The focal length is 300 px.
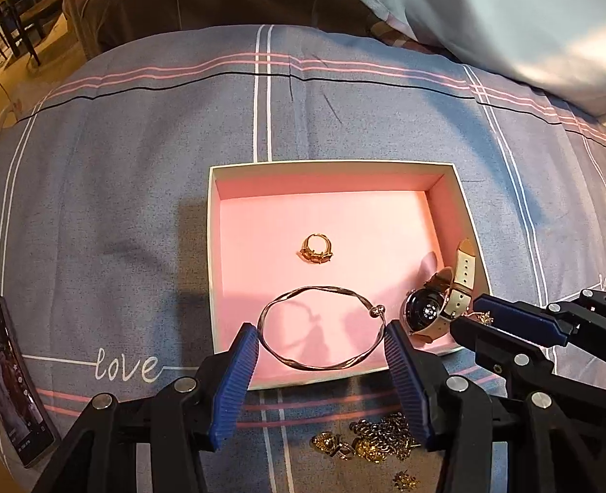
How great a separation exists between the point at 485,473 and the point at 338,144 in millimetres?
277

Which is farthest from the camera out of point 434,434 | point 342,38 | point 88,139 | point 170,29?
point 170,29

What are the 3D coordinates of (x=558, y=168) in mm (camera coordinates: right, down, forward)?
(390, -124, 323)

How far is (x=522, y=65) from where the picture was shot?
0.336 metres

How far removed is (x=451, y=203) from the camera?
9.20 inches

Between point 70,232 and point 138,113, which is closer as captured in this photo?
point 70,232

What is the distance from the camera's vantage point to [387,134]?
283 millimetres

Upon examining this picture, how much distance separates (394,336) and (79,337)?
0.242 meters

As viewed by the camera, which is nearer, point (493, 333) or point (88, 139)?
point (493, 333)

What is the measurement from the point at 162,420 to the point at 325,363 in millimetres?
166

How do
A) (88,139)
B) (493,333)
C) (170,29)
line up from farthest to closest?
(170,29), (88,139), (493,333)

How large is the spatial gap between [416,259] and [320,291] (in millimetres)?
89

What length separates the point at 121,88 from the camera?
264 millimetres

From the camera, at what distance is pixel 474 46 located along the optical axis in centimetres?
35.3

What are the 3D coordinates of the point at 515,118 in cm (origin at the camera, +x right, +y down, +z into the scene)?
(31.5, -19.5, 33.3)

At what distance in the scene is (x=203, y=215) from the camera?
236mm

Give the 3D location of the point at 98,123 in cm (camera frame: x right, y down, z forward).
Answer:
(-22.2, -13.2, 24.7)

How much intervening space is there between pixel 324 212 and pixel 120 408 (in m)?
0.211

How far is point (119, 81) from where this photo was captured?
0.266 metres

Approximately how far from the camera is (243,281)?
22.3 cm

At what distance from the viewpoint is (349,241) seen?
0.244 meters

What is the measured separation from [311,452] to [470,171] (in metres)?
0.314
